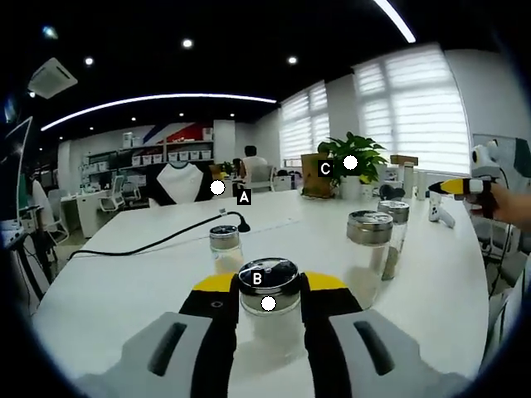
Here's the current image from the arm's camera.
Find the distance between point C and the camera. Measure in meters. 0.805 metres
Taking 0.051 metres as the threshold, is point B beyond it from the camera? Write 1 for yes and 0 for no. 1
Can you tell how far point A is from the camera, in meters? 2.663 metres
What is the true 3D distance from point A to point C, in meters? 2.236 metres
